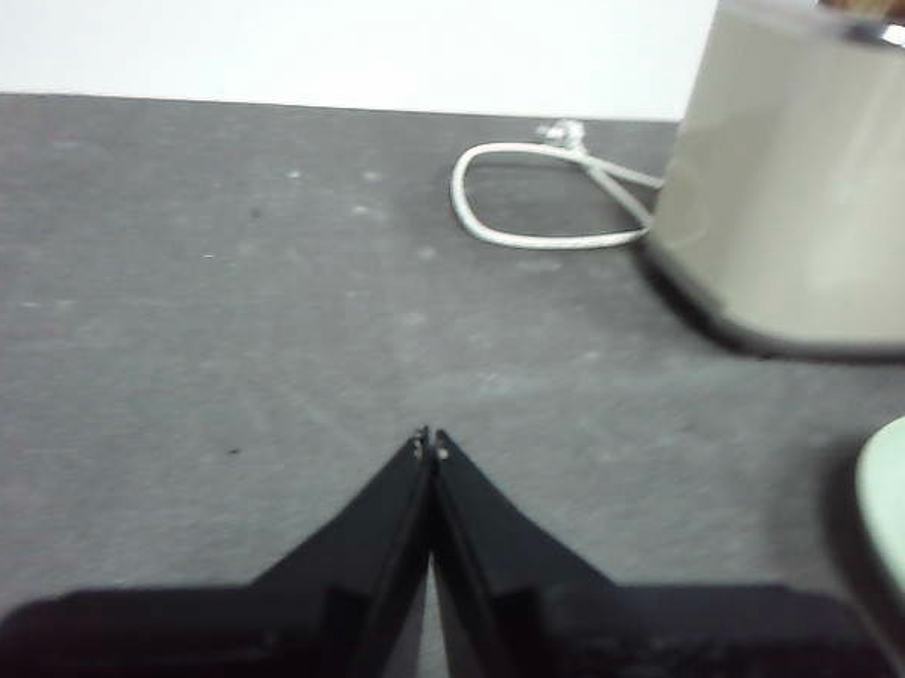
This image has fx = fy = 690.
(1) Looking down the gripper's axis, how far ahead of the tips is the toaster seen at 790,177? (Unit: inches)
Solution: 9.3
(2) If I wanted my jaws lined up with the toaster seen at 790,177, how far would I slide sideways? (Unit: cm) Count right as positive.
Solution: +18.1
